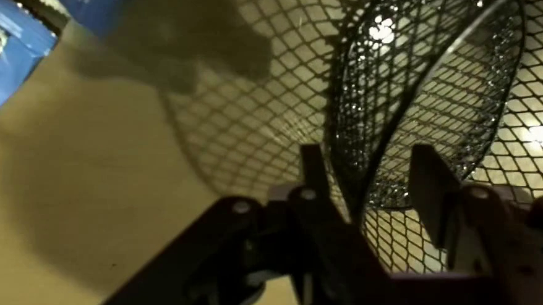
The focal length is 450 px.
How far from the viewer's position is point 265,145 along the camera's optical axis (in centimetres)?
24.0

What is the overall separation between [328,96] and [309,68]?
0.065 ft

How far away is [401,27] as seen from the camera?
8.61 inches

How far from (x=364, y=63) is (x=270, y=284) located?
153 millimetres

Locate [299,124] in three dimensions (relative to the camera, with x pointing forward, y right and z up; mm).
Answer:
(239, 15, 15)

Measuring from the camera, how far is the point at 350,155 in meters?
0.227

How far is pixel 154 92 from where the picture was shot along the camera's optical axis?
212 millimetres

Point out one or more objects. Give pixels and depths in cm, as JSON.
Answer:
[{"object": "black basket", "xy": [509, 75], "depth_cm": 25.5}]

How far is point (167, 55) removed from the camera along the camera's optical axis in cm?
20.5

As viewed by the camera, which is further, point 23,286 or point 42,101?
point 23,286

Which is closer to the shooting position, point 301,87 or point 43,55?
point 43,55

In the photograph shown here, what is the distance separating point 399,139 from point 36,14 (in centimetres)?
19.0

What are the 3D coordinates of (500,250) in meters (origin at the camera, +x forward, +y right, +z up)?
(0.095, 0.049, -0.021)

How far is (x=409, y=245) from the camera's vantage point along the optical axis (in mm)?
298

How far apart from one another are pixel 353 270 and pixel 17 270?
0.213m

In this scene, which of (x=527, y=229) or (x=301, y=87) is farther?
(x=301, y=87)

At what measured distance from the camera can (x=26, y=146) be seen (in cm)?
21.0

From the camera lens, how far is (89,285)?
0.257 m
